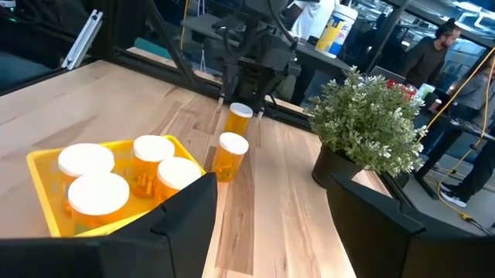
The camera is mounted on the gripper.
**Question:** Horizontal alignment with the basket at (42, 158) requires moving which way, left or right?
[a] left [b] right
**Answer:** a

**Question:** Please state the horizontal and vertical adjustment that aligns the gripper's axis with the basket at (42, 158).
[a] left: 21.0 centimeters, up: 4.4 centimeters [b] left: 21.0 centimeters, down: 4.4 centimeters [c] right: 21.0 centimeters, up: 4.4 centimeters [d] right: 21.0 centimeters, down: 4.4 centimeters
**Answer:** b

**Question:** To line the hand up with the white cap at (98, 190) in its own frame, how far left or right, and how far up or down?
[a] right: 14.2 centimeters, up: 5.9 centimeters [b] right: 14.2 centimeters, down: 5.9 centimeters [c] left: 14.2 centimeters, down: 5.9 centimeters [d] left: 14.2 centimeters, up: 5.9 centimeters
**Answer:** c

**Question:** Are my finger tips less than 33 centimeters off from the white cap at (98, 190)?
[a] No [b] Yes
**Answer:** b

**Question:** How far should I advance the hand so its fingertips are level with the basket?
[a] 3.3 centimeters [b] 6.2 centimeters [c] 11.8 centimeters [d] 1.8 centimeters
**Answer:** c

